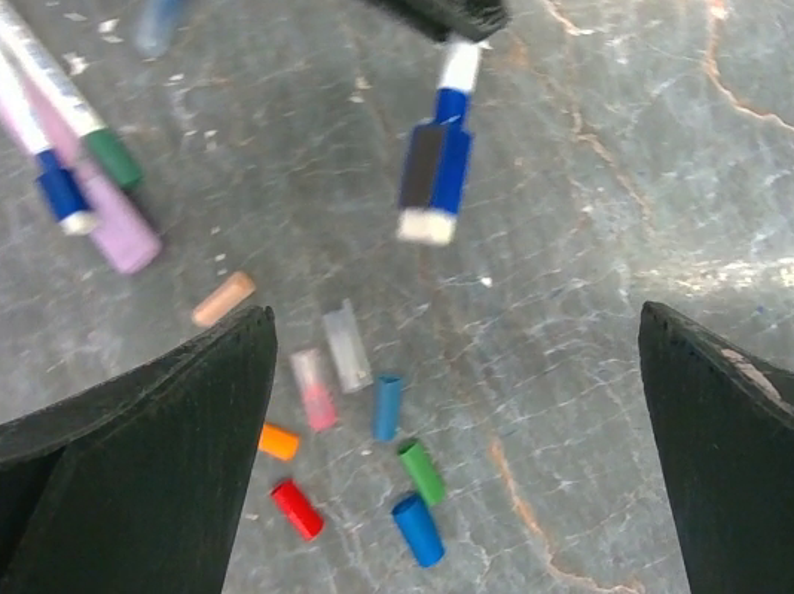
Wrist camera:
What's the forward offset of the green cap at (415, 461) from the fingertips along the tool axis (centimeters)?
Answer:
Around 3.5 cm forward.
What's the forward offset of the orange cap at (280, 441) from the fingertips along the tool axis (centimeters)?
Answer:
Around 4.5 cm forward.
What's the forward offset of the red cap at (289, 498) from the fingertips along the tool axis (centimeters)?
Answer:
Around 2.4 cm forward.
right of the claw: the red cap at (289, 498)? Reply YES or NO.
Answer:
NO
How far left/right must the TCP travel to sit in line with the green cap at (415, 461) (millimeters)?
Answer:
21 mm to the left or so.
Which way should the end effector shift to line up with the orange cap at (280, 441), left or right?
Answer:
Left, judging by the image.
